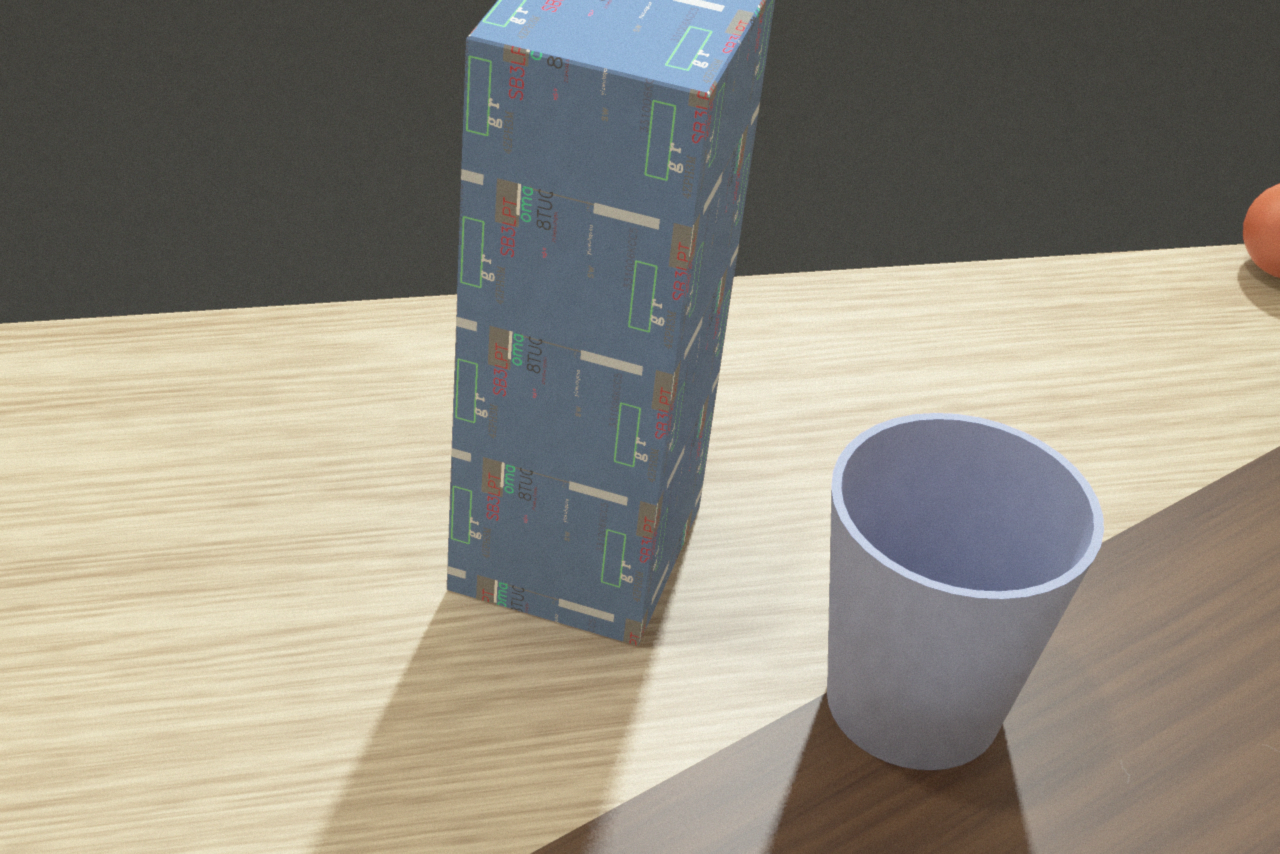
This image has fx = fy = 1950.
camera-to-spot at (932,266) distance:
0.846 m
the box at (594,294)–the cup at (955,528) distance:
0.154 m
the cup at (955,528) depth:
0.641 m
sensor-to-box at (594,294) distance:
0.572 m
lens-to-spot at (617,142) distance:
0.538 m
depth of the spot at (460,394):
0.612 m
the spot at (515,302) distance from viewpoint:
0.583 m
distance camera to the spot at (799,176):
2.476 m
